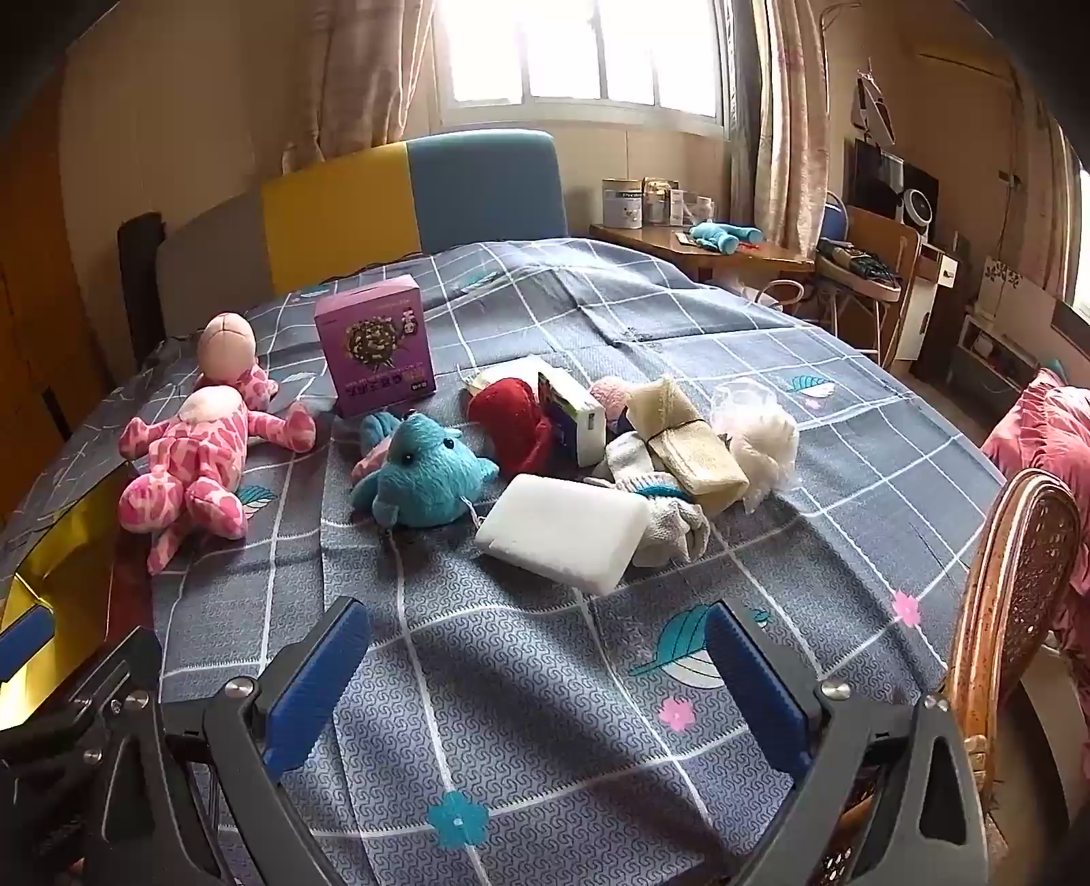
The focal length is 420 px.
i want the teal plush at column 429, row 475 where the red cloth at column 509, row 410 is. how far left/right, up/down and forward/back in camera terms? Right 44 millimetres; up 50 millimetres; forward 71 millimetres
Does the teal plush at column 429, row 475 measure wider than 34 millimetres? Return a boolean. True
